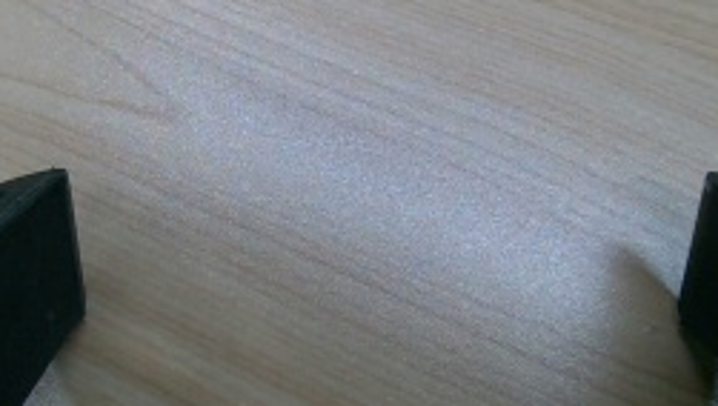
* **the point at (293, 393) depth value:** 9.3 centimetres
* **the point at (287, 290) depth value:** 9.8 centimetres
* **the point at (238, 327) depth value:** 9.6 centimetres
* **the point at (599, 161) depth value:** 10.9 centimetres
